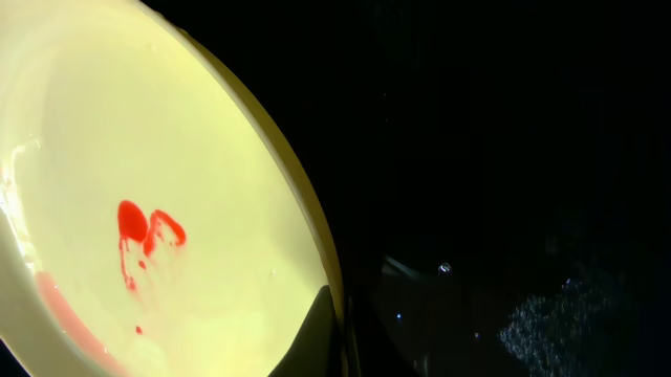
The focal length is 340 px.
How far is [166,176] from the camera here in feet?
0.370

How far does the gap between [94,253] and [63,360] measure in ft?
0.197

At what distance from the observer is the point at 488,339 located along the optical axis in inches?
4.60

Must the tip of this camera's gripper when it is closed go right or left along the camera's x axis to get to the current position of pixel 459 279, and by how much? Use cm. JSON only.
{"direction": "right", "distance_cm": 4.3}

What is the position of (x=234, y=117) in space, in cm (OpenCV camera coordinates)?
(-2.8, -2.0, 9.8)

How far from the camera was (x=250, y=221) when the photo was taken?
105 mm

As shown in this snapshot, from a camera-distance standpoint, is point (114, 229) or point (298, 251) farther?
point (114, 229)

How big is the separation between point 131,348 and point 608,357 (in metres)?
0.179

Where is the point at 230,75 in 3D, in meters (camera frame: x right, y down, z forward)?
(-0.032, -0.035, 0.107)

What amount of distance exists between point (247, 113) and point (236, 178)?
20 millimetres

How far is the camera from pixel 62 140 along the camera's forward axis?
126 millimetres

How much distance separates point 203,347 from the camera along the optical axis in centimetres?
12.9

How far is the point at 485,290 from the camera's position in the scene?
113mm

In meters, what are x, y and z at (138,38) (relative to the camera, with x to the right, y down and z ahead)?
(-0.058, -0.045, 0.101)

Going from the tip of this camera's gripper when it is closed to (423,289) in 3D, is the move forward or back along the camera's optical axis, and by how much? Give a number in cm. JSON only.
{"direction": "forward", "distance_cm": 2.3}

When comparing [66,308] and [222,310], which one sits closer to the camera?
[222,310]

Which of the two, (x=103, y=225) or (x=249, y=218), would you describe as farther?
(x=103, y=225)

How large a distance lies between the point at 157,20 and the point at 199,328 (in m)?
0.106

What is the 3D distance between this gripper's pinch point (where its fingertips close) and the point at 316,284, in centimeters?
1.0

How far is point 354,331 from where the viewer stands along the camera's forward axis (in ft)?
0.221

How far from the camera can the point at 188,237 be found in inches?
4.59

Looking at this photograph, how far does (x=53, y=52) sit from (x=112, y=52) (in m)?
0.027

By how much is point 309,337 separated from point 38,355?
0.534 feet

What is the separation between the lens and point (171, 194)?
11.4 cm

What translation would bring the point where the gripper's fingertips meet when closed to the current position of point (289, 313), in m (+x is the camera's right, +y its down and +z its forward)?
(-0.014, 0.006, 0.014)
